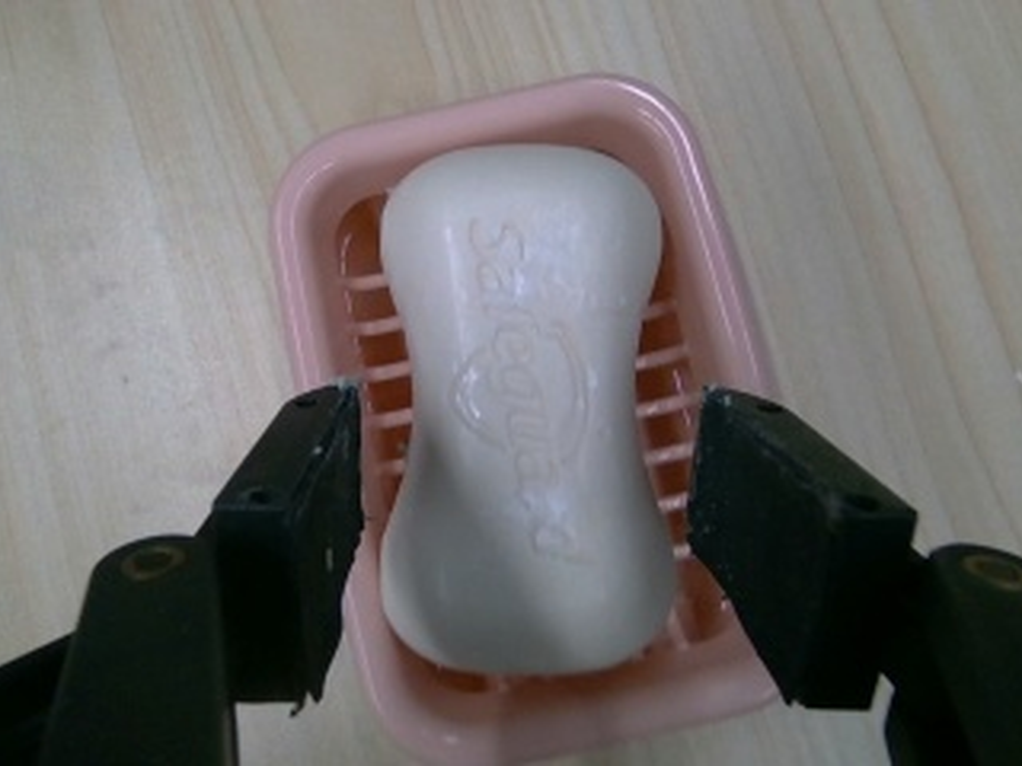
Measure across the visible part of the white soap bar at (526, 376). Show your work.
True span ~ 8.5 cm
Endpoints: (524, 147), (529, 671)
Span in the image = sqrt((529 - 524)**2 + (671 - 147)**2) = 524 px
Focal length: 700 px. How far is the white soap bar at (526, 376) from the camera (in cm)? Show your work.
Distance from the camera = focal length * true span / span in the image = 700 * 8.5 / 524 = 11.4 cm
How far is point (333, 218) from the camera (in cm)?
13.1
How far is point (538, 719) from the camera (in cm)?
11.9
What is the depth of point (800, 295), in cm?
15.8
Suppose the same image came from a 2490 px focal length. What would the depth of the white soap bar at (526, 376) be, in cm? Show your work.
Distance from the camera = focal length * true span / span in the image = 2490 * 8.5 / 524 = 40.4 cm
